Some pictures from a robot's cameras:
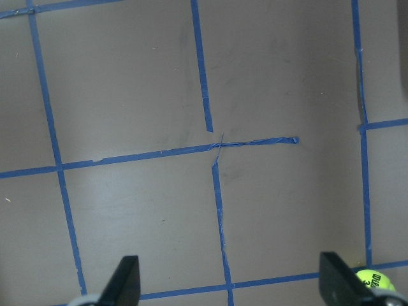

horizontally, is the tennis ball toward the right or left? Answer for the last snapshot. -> right
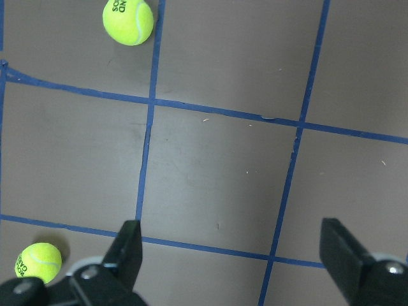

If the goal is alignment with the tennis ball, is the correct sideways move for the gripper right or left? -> left
